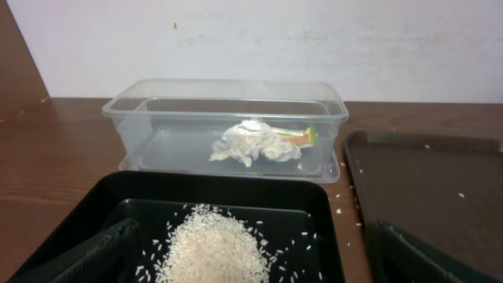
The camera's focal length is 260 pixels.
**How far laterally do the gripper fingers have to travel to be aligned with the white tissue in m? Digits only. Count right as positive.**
-0.004

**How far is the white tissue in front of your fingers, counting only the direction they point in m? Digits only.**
0.231

